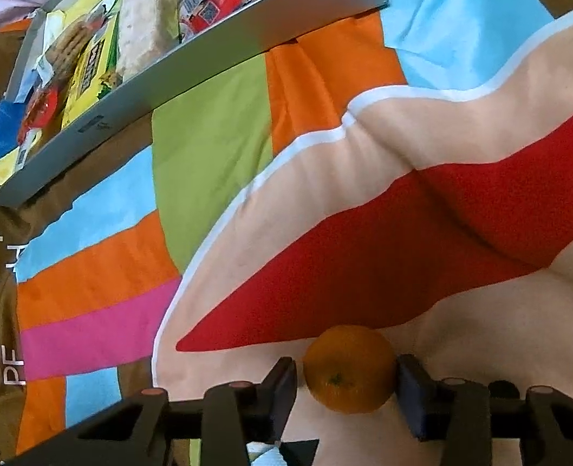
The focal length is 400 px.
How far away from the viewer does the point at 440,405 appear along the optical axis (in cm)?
8.5

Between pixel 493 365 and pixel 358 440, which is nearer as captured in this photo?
pixel 493 365

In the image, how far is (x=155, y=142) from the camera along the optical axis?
8.63 inches

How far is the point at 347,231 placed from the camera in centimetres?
16.9

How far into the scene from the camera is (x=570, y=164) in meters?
0.104

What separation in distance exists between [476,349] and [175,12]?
241 mm

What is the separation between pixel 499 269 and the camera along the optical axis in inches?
4.75

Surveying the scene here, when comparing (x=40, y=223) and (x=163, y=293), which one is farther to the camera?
(x=40, y=223)

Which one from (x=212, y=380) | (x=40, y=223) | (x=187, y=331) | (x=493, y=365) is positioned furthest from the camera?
(x=40, y=223)

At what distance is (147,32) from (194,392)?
0.659 feet

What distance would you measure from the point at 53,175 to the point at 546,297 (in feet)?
1.033

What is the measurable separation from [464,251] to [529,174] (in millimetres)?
36

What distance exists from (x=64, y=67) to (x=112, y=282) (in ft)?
0.539

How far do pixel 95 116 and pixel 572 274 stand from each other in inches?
9.61

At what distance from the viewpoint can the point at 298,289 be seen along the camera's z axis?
177 millimetres

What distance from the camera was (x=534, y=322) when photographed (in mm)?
105

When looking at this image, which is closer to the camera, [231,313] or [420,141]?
[420,141]

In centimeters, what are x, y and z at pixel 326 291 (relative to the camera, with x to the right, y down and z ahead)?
(1.7, 2.5, 16.9)

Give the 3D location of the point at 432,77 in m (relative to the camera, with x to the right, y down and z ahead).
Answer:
(0.059, -0.067, 0.152)

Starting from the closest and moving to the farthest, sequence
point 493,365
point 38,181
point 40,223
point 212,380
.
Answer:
point 493,365
point 212,380
point 38,181
point 40,223

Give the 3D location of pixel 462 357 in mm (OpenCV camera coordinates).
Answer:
(57, 40, 118)

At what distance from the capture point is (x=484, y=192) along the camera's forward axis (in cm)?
12.9

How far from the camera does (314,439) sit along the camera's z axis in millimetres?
147
